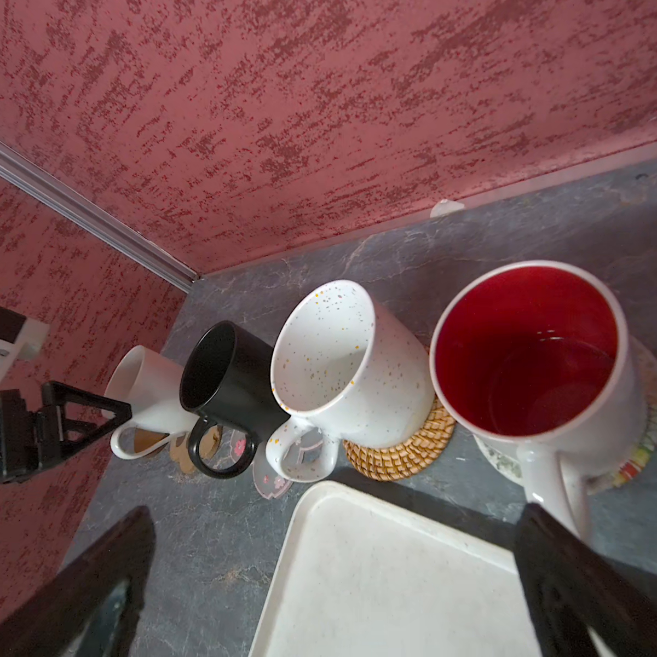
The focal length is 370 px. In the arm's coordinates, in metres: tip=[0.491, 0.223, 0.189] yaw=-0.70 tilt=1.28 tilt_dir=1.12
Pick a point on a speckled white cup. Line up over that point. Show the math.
Speckled white cup: pixel (339, 364)
Where the gripper would land: (534, 593)
Offset right in the image ≈ -0.089 m
Offset up in the image ≈ 0.152 m
Image right, in the arm's axes = (cos(yaw), sin(yaw)) = (cos(-0.70), sin(-0.70)) = (0.765, -0.644)
Image up, in the arm's axes = (-sin(yaw), cos(yaw)) = (0.644, 0.765)
Move = offset right * image right + offset up * image up = -0.089 * (0.765, -0.644) + 0.152 * (0.644, 0.765) = (0.030, 0.174) m
Goal = tip + move = (0.491, 0.223) + (0.030, 0.174) = (0.521, 0.397) m
Distance to move = sqrt(0.030^2 + 0.174^2) = 0.177 m
Lined up to begin with (within 0.02 m)? 0.177 >= 0.02, so no
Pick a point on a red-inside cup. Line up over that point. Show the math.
Red-inside cup: pixel (533, 364)
Where the gripper would land: (534, 593)
Offset right in the image ≈ 0.043 m
Offset up in the image ≈ 0.108 m
Image right, in the arm's axes = (cos(yaw), sin(yaw)) = (cos(-0.70), sin(-0.70)) = (0.765, -0.644)
Image up, in the arm's axes = (-sin(yaw), cos(yaw)) = (0.644, 0.765)
Move = offset right * image right + offset up * image up = 0.043 * (0.765, -0.644) + 0.108 * (0.644, 0.765) = (0.102, 0.055) m
Goal = tip + move = (0.491, 0.223) + (0.102, 0.055) = (0.593, 0.278) m
Distance to move = sqrt(0.102^2 + 0.055^2) = 0.116 m
Lined up to begin with (within 0.02 m)? 0.116 >= 0.02, so no
